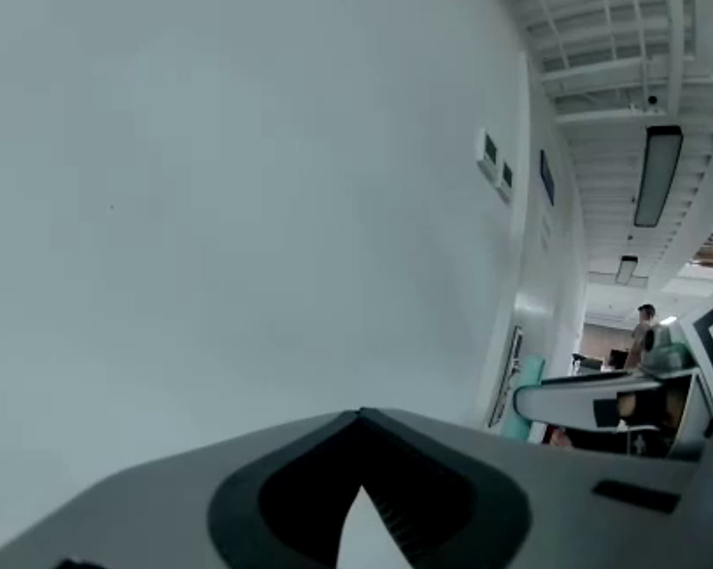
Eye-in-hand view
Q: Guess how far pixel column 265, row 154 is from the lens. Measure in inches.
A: 8.7 in
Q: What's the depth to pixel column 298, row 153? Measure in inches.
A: 9.6 in
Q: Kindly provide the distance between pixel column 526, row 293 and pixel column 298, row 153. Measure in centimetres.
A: 85.4 cm
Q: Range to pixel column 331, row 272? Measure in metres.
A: 0.286 m
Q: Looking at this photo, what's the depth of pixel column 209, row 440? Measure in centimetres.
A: 21.1 cm
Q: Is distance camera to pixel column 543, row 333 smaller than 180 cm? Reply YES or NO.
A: YES
